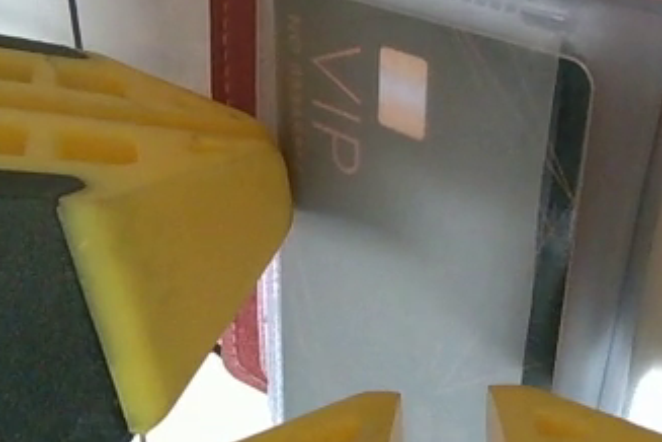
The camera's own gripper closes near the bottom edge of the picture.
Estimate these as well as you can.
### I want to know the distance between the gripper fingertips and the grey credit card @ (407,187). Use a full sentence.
Distance from the claw tips to the grey credit card @ (407,187) is estimated at 34 millimetres.

